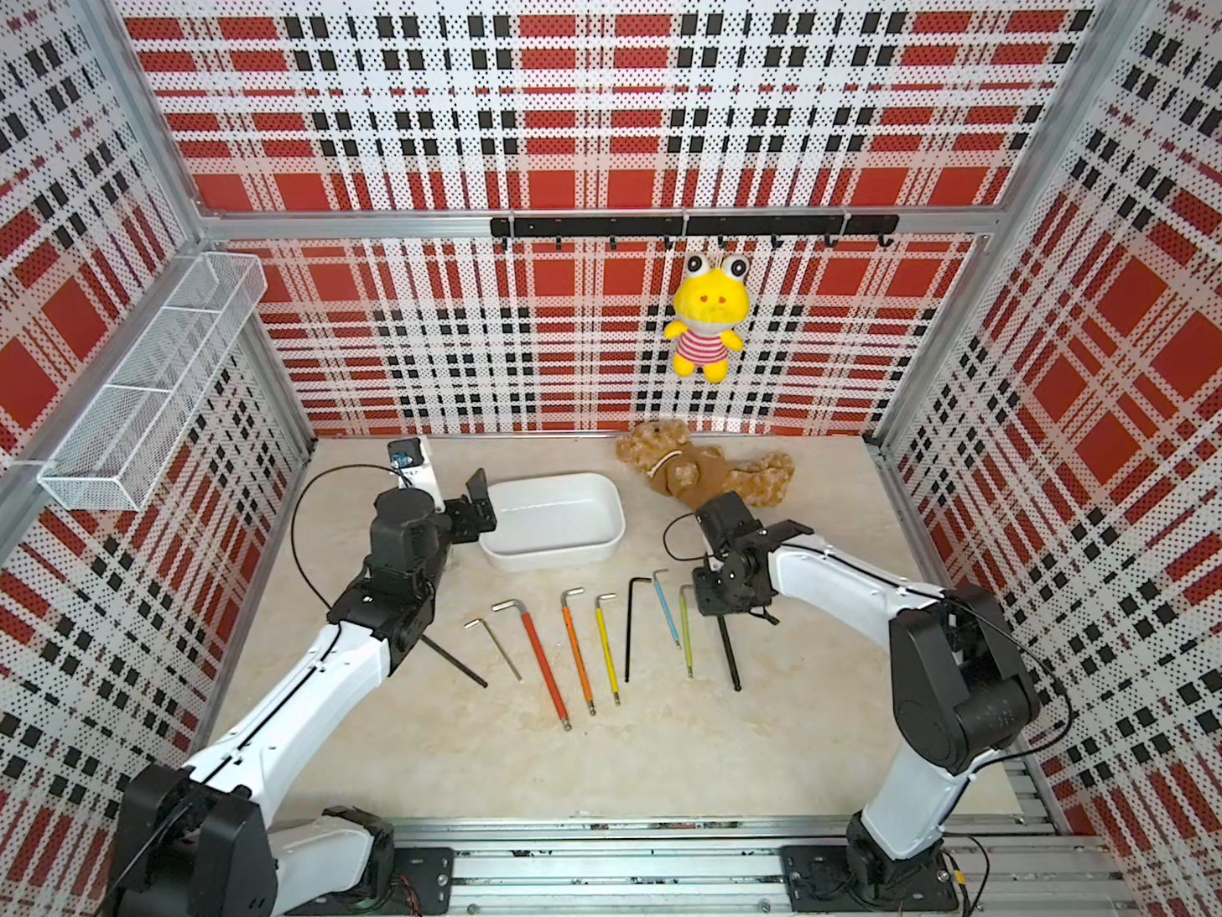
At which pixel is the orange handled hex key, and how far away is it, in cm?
(577, 650), 94.4 cm
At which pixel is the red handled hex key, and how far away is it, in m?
(533, 636), 0.959 m
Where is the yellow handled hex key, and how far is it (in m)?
(605, 640), 0.959 m
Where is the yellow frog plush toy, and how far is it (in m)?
(710, 299), 0.930 m
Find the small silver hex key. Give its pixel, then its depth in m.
(477, 620), 0.977 m
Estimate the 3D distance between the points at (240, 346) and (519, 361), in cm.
48.3
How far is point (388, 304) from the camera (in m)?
1.053
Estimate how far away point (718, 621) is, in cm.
93.4
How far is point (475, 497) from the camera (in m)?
0.741
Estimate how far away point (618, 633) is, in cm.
96.9
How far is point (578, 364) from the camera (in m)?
1.171
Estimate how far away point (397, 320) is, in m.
1.077
